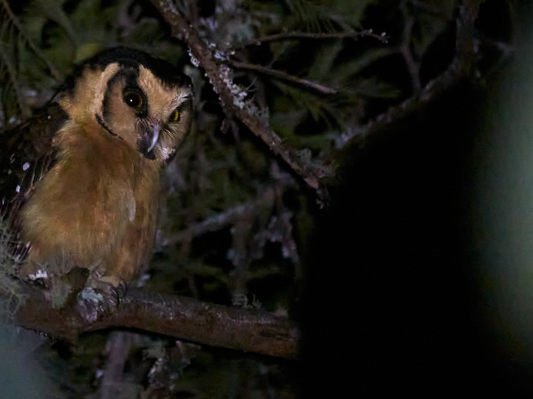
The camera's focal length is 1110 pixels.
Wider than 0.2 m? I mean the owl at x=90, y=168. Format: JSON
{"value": false}
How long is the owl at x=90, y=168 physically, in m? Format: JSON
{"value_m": 0.210}
